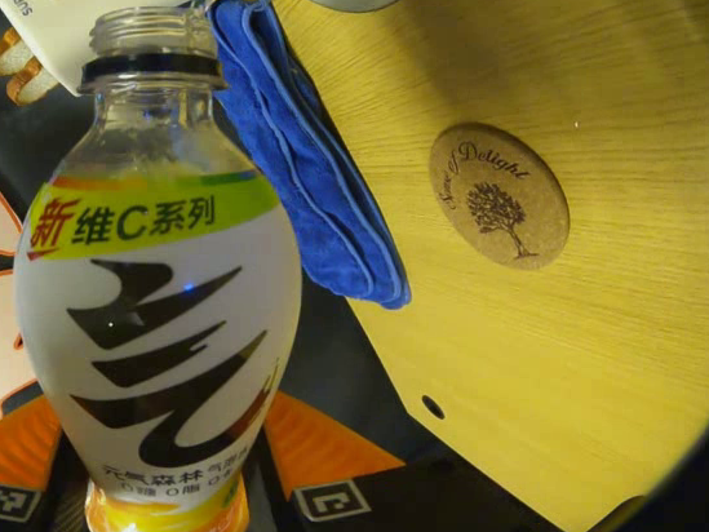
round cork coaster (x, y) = (497, 195)
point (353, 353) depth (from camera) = 822 mm
